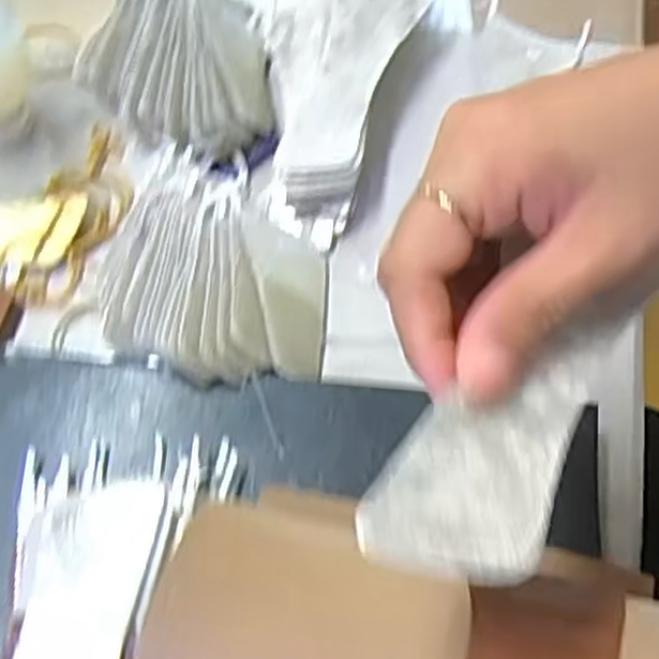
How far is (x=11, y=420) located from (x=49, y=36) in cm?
26.3

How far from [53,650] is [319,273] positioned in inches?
9.35

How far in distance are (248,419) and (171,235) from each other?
10.3cm

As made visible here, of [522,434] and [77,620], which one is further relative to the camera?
[77,620]

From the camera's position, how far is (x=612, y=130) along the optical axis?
212 mm

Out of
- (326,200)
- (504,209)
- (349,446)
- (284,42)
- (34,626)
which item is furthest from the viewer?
(284,42)

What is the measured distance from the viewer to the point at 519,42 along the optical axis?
51.8 cm

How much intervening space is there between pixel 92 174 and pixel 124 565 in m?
0.272

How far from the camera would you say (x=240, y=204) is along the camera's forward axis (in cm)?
43.1

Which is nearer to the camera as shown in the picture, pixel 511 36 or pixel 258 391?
pixel 258 391

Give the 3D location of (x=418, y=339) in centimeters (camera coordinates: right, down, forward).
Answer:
(2.3, 0.3, 22.1)

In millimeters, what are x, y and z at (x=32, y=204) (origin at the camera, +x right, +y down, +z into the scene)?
(-165, -69, 465)

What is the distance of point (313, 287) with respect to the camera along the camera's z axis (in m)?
0.437

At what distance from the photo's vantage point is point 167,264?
1.361 ft

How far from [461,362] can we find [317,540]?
0.091 meters

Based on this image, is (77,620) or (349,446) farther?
(349,446)

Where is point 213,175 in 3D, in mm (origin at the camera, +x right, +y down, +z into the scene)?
(-65, -86, 475)

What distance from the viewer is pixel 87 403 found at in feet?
1.319

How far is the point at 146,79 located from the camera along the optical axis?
463mm

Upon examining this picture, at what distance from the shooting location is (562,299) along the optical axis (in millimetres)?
222

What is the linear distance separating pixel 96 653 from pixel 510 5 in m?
0.494

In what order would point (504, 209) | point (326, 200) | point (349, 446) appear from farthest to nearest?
point (326, 200) > point (349, 446) > point (504, 209)

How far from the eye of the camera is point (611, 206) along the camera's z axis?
0.217 m
